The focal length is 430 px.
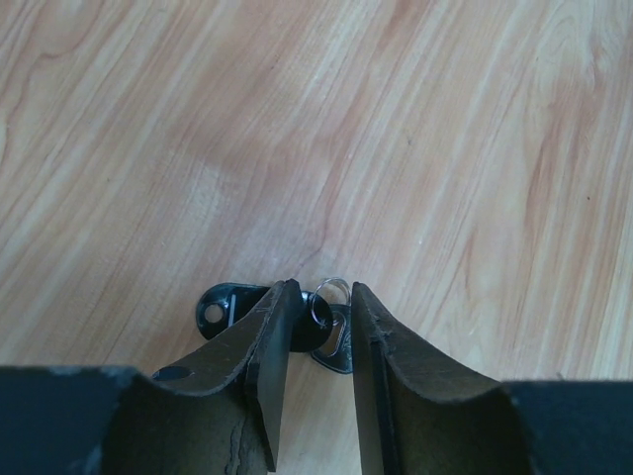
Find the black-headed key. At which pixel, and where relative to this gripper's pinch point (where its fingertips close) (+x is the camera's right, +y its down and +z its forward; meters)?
(226,309), offset (-0.031, 0.006, -0.003)

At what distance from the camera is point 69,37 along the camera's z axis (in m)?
0.14

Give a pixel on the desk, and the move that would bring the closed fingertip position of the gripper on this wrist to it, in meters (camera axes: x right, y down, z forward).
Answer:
(490, 148), offset (0.078, -0.059, 0.043)

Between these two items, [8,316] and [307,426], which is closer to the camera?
[8,316]

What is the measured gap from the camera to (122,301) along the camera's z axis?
14.0 cm

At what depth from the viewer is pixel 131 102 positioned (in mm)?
148

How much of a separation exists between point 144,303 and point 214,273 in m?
0.02

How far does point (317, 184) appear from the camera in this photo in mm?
165

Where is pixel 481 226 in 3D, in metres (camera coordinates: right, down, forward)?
(0.072, -0.005, 0.186)

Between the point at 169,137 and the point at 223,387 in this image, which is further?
the point at 169,137

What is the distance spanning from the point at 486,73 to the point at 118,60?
156 millimetres

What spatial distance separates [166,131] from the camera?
5.94 inches

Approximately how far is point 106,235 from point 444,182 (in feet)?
0.44

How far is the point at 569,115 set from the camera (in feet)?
0.69

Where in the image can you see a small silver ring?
[329,295]

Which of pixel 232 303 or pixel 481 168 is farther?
pixel 481 168

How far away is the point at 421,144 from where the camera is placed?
0.595 feet

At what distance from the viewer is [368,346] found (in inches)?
3.63

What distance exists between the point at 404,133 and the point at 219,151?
7.7 cm

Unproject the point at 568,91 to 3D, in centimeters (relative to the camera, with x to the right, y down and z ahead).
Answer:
(12.6, -7.3, 21.1)
